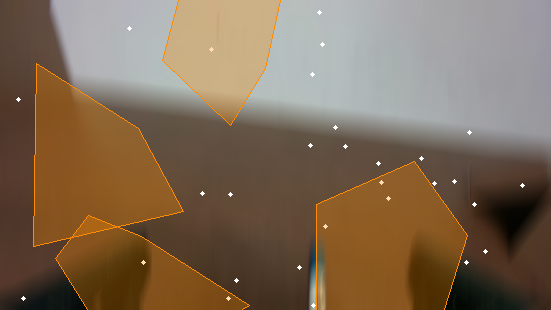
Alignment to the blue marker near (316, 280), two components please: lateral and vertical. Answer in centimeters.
Just 3.7 cm right and 14.5 cm down.
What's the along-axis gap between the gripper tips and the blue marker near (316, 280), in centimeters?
Around 11.0 cm forward.
